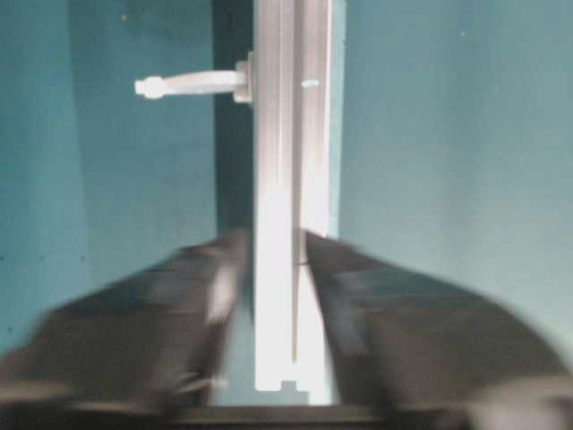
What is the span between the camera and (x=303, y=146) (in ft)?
0.71

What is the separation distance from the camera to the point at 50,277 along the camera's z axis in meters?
0.30

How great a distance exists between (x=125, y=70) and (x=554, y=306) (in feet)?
0.82

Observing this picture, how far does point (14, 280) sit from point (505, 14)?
279 millimetres

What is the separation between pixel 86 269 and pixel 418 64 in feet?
0.64

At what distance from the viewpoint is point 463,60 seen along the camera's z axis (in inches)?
10.75

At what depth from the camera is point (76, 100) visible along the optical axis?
0.28 meters

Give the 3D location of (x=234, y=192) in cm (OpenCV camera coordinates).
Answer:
(-2.1, -1.0, 28.6)

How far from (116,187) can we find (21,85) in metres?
0.07

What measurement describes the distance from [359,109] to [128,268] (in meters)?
0.14

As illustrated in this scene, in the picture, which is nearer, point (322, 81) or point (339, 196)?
point (322, 81)

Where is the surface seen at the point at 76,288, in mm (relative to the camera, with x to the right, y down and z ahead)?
(-104, 41, 297)

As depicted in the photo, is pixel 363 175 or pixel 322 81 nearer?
pixel 322 81

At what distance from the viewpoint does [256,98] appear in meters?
0.22

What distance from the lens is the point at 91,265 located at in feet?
0.97

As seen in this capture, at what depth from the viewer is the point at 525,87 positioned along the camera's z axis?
275 mm

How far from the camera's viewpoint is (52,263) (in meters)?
0.29

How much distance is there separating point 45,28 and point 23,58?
0.02 meters

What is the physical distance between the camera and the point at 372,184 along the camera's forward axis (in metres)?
0.29

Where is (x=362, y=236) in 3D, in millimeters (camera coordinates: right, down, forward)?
(44, 13, 291)

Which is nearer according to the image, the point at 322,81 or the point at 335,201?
the point at 322,81
